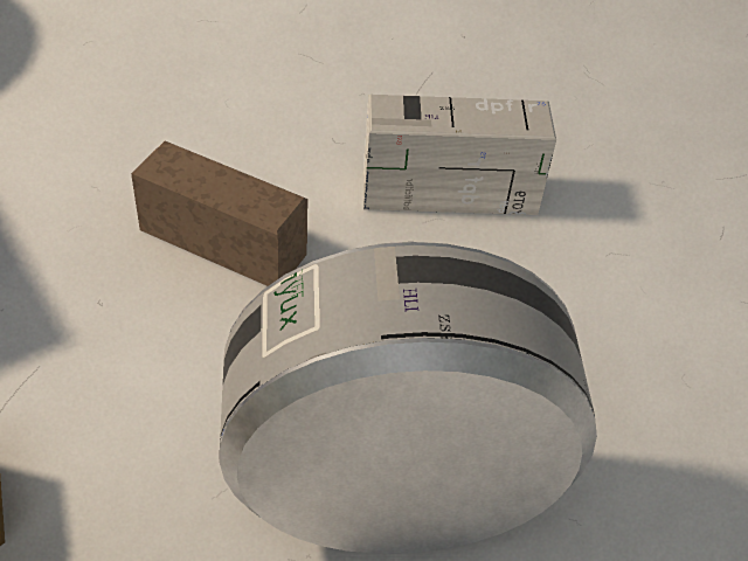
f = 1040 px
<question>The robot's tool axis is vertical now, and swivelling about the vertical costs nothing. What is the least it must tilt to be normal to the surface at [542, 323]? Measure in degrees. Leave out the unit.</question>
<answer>40</answer>
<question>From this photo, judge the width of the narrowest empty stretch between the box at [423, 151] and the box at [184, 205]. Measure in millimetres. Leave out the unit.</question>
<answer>28</answer>
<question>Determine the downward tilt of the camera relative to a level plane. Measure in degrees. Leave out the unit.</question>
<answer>48</answer>
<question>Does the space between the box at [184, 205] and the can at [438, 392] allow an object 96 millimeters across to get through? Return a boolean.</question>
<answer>False</answer>
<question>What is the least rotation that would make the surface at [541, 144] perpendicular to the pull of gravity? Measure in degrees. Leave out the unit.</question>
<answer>88</answer>
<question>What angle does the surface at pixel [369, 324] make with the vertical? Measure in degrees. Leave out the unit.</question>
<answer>74</answer>
